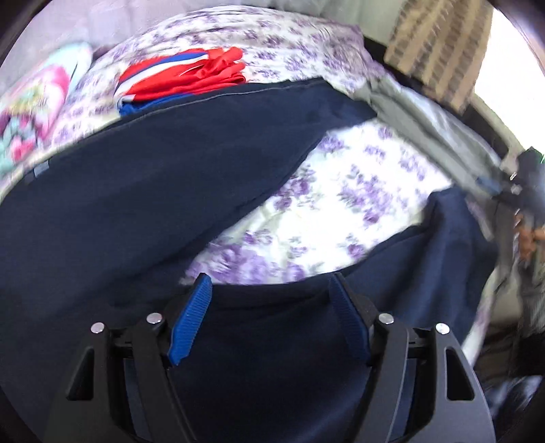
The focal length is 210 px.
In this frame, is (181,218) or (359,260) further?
(359,260)

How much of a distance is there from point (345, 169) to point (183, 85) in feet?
0.875

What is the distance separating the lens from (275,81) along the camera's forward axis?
33.1cm

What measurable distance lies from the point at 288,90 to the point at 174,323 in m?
0.358

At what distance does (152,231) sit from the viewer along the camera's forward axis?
0.124 meters

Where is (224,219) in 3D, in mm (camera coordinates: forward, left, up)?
(152, 33, 3)

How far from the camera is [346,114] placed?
0.283 meters

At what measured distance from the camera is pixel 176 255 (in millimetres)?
132

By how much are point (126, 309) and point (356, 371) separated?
14.4 centimetres

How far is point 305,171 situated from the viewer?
201mm

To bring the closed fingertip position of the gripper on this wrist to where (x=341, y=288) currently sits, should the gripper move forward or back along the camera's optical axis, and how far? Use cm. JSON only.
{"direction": "back", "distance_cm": 3.2}

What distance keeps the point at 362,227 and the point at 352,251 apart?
0.095 ft

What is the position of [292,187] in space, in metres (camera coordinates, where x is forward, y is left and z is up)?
(0.189, -0.021, 0.034)

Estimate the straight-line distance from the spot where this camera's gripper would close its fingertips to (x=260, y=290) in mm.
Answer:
10

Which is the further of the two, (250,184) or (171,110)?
(171,110)

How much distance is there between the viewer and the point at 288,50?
0.459 metres

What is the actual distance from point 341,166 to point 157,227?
191mm

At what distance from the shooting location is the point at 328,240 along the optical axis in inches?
6.50

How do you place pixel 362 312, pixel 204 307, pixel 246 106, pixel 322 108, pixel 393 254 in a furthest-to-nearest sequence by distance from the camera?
pixel 322 108 > pixel 246 106 > pixel 393 254 > pixel 204 307 > pixel 362 312

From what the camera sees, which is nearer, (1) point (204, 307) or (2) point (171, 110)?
(1) point (204, 307)

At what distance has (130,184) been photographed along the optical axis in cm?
14.0

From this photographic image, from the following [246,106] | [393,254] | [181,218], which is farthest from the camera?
[246,106]

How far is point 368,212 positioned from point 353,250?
49 mm

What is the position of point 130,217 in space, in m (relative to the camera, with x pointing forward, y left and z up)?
(0.124, 0.097, 0.005)

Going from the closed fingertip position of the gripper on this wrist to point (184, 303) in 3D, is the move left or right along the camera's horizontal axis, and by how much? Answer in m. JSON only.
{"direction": "left", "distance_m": 0.038}

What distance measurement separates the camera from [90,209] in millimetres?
120

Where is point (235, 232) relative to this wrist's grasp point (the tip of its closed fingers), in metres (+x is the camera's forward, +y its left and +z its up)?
(0.027, 0.025, 0.029)
